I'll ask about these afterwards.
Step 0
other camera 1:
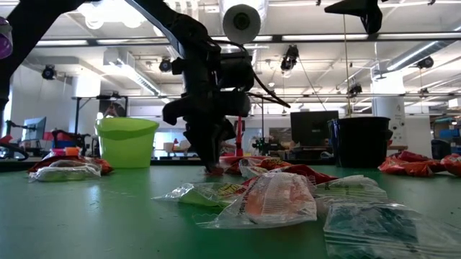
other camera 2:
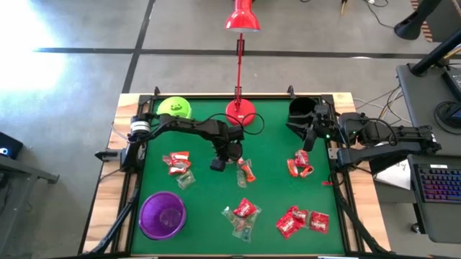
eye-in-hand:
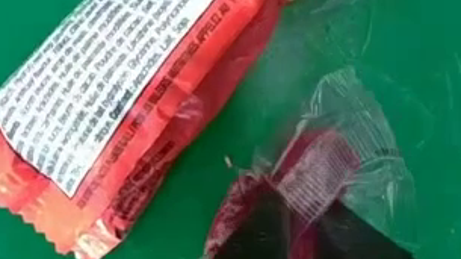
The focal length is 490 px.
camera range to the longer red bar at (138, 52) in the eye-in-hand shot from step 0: 0.087 metres
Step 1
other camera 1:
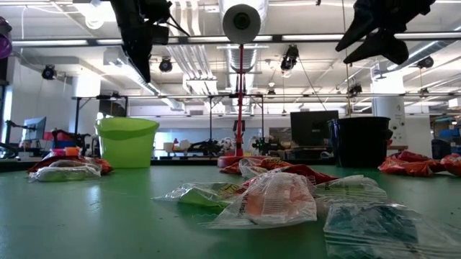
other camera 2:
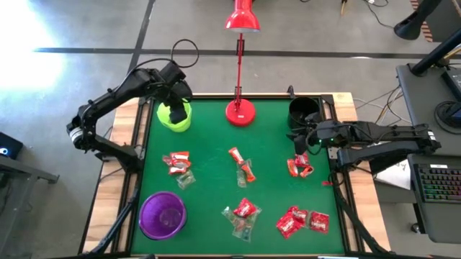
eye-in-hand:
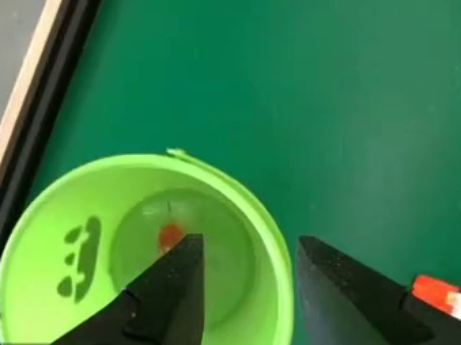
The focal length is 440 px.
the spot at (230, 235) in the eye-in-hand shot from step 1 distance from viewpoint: 0.321 metres
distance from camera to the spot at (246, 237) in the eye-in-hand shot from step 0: 0.083 metres
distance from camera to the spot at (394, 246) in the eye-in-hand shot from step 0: 0.078 metres
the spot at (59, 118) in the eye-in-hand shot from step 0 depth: 0.095 metres
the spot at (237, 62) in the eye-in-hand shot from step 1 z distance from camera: 0.323 metres
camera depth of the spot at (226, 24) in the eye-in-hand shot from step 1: 0.324 metres
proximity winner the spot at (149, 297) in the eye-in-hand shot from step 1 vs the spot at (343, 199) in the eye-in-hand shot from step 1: the spot at (149, 297) in the eye-in-hand shot from step 1
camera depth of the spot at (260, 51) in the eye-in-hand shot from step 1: 0.322 metres
